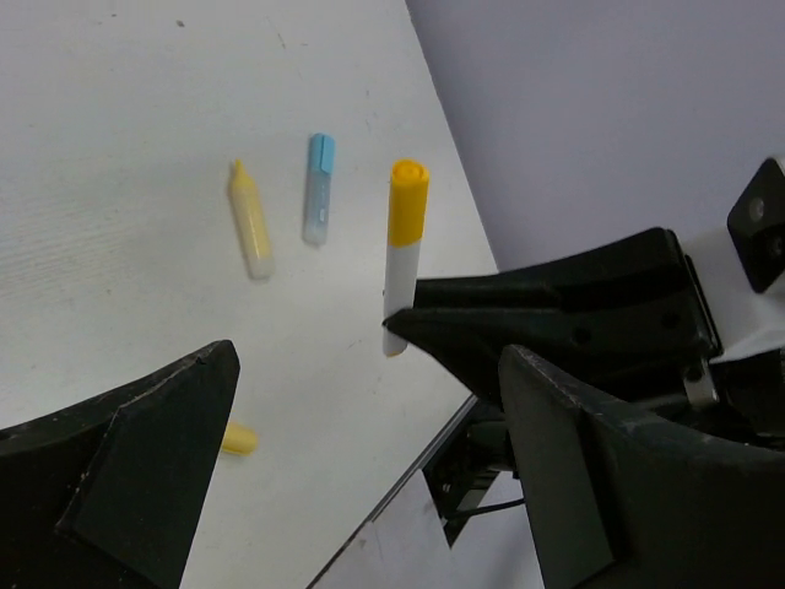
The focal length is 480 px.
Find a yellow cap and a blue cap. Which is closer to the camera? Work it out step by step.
Yellow cap: at (410, 178), depth ~ 14.6 cm
Blue cap: at (323, 144), depth ~ 48.9 cm
Depths: 14.6 < 48.9
Closer to the camera: yellow cap
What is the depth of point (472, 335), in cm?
20.5
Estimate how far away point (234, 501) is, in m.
0.375
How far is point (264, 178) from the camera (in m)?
0.445
